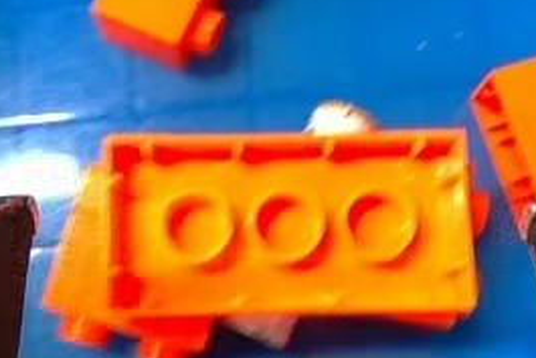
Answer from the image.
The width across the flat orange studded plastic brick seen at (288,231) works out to 2.9 cm.
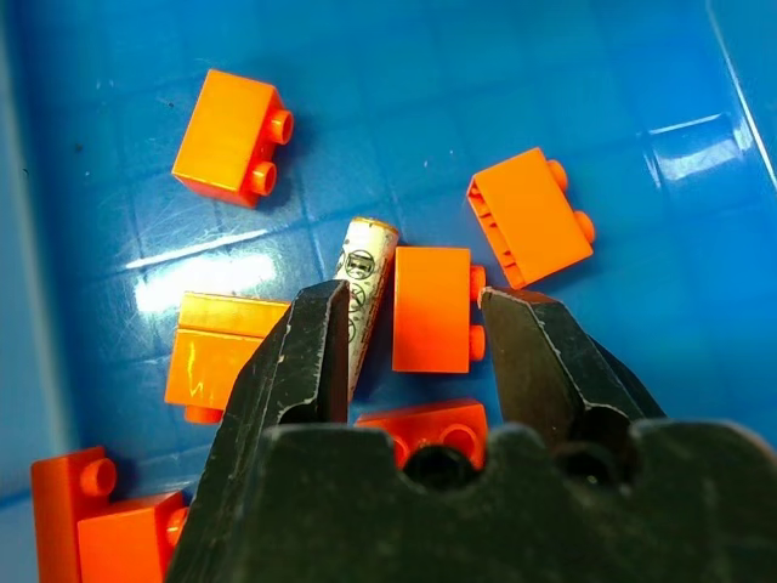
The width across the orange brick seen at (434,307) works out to 1.8 cm.
